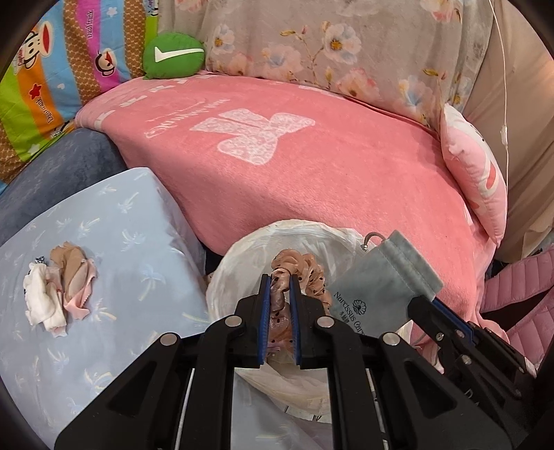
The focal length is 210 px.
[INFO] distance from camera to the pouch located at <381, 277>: 149 mm
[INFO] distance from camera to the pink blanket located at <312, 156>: 392 mm
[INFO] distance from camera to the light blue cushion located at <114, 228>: 270 mm
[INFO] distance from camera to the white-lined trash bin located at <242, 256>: 266 mm
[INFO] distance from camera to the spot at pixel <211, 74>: 878 mm
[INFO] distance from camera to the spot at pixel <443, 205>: 360 mm
